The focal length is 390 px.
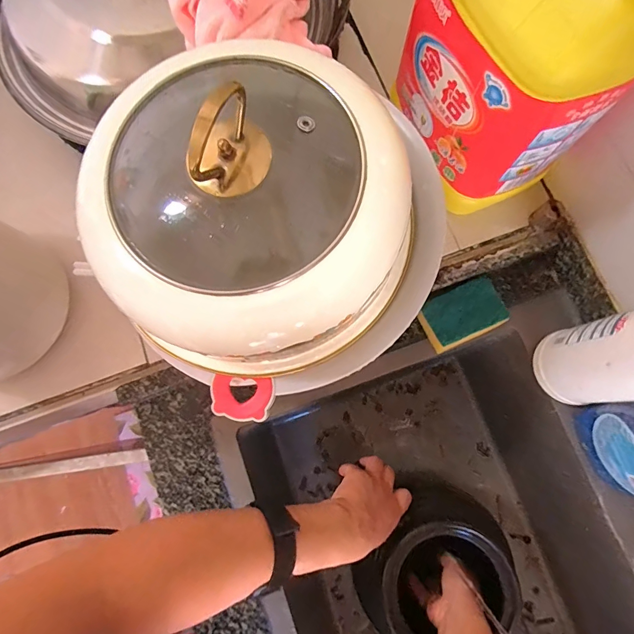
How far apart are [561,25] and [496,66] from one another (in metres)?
0.05

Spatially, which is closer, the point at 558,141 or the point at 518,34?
the point at 518,34

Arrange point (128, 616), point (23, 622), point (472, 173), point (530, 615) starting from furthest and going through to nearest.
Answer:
point (530, 615), point (472, 173), point (128, 616), point (23, 622)

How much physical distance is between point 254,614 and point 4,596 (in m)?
0.28

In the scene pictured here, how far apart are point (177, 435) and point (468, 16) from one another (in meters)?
0.48

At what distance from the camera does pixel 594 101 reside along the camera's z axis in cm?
28.4

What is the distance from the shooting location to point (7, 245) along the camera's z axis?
417mm

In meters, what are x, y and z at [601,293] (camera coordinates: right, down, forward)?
(0.319, -0.027, 0.436)

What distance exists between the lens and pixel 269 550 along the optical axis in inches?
12.10

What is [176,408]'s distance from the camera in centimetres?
45.9

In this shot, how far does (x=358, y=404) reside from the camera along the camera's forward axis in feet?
2.13

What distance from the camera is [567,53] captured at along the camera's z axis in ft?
0.82

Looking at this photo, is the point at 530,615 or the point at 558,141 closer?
the point at 558,141

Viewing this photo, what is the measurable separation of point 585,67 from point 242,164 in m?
0.23

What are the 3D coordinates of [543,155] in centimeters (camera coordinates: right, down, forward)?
(20.3, -14.5, 34.8)

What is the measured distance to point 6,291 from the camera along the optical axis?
16.14 inches

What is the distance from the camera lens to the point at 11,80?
0.43 m

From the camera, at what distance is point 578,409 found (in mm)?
431

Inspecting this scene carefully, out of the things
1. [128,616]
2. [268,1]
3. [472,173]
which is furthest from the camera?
[472,173]

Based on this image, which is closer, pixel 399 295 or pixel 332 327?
pixel 332 327

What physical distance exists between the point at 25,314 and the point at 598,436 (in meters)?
0.62

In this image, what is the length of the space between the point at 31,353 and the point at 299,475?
0.41 meters

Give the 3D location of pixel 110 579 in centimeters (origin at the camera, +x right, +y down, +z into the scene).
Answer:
(-12.6, 16.0, 23.8)
